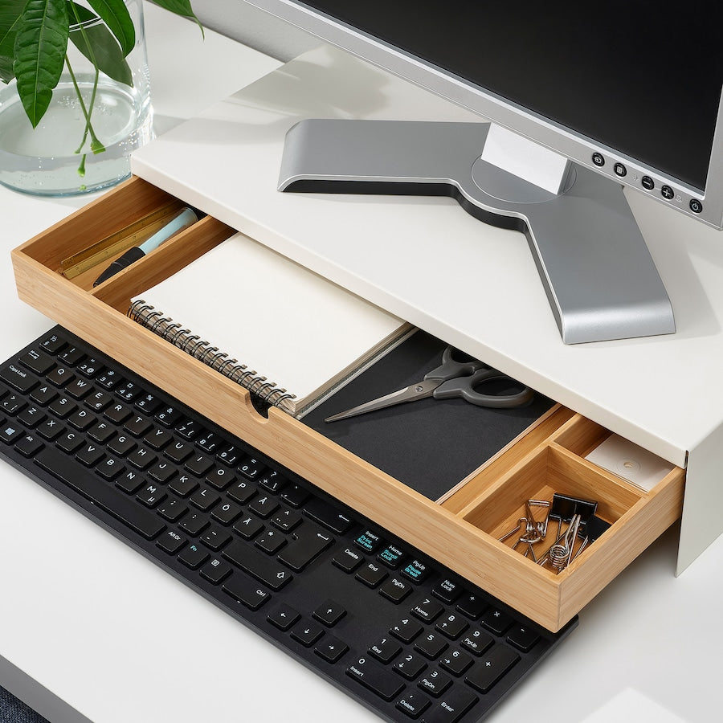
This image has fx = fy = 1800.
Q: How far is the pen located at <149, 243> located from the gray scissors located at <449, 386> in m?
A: 0.26
